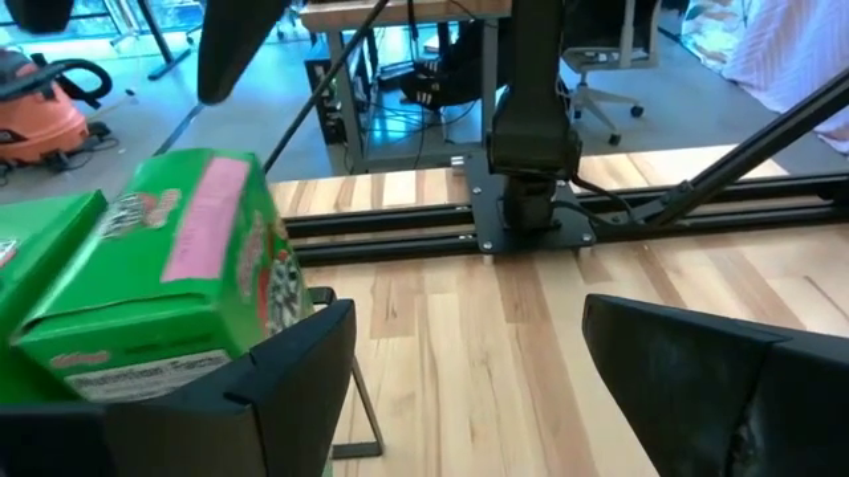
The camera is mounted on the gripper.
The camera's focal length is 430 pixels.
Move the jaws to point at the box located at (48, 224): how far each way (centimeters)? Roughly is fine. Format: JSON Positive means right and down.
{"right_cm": -12, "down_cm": -2}
